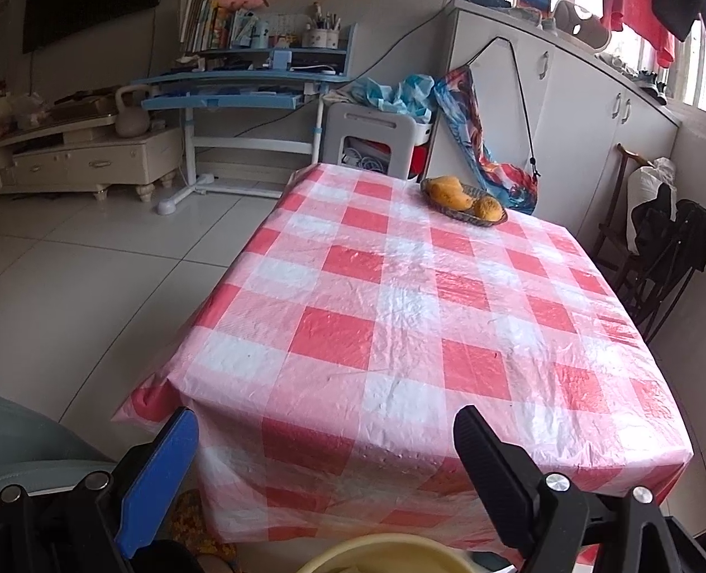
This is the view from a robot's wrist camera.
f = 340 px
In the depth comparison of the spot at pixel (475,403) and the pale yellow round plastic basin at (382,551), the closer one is the spot at pixel (475,403).
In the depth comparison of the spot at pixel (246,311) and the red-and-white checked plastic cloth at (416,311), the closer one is the spot at pixel (246,311).
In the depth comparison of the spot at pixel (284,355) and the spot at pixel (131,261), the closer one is the spot at pixel (284,355).
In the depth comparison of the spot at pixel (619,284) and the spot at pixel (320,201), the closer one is the spot at pixel (320,201).
